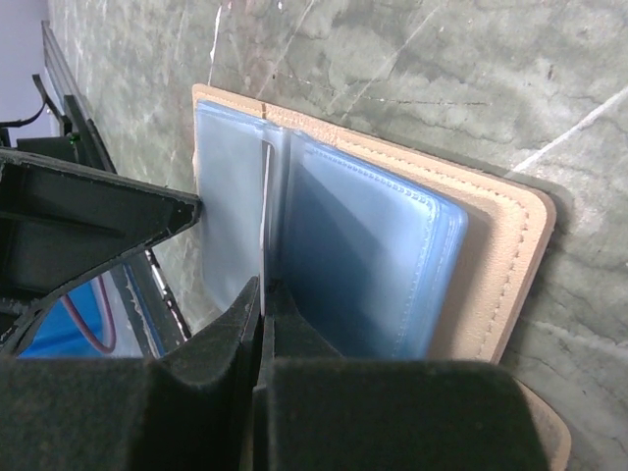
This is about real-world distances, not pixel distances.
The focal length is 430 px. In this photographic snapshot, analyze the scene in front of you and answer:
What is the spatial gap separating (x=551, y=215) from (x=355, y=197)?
0.049 meters

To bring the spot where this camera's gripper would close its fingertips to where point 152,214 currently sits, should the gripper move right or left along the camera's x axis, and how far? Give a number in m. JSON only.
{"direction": "left", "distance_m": 0.057}

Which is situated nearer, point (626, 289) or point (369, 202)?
point (626, 289)

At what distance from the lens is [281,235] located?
0.156 metres

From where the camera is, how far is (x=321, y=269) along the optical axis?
0.136 m

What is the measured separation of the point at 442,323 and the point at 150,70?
0.233m

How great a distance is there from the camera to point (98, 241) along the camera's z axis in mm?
182

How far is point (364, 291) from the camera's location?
0.121 m

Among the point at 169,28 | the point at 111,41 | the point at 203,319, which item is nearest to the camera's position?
the point at 169,28

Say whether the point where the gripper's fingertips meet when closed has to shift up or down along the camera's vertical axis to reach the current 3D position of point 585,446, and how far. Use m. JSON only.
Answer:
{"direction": "down", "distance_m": 0.023}

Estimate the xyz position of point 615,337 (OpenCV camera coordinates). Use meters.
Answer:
(0.053, 0.018, 0.079)

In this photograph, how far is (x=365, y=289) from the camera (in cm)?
12.1

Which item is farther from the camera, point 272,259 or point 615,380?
point 272,259

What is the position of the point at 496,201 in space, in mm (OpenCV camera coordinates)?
(37, -7, 88)

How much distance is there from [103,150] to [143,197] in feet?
0.849

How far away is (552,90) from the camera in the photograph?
3.15 inches

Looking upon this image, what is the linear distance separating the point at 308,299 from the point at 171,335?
203mm

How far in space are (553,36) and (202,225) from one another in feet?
0.544

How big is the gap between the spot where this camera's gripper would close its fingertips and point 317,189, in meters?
0.040

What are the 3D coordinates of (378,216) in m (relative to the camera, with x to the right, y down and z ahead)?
(0.016, -0.005, 0.112)

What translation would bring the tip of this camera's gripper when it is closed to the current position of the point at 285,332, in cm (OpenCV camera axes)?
(1.0, 0.3, -5.5)

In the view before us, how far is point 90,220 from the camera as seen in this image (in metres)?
0.180

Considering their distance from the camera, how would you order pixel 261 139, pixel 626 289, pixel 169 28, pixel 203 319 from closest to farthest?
pixel 626 289
pixel 261 139
pixel 169 28
pixel 203 319

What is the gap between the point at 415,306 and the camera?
10.7 cm

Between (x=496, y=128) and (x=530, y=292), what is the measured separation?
0.113 feet

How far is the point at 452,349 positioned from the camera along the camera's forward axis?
0.104 m

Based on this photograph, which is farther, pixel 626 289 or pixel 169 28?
pixel 169 28
